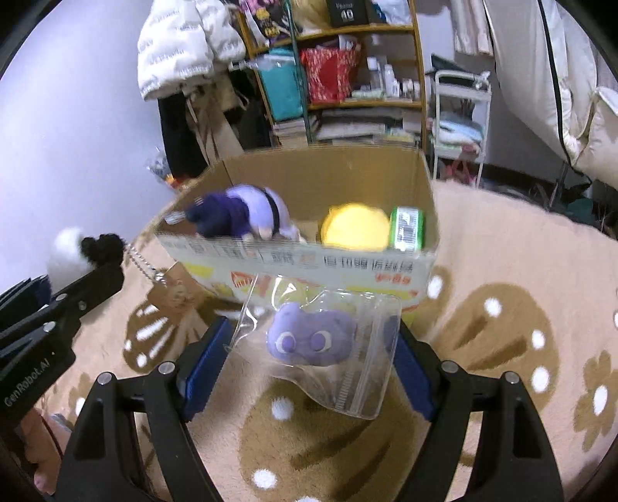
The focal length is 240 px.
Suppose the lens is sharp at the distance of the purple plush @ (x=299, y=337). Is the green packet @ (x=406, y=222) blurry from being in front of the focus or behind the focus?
Behind the focus.
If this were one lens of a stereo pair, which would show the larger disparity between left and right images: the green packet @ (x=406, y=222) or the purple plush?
The purple plush.
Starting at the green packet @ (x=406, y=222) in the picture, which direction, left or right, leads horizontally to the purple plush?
Left.
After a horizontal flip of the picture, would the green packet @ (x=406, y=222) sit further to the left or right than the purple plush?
Left.
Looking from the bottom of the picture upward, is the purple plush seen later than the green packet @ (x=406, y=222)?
No.
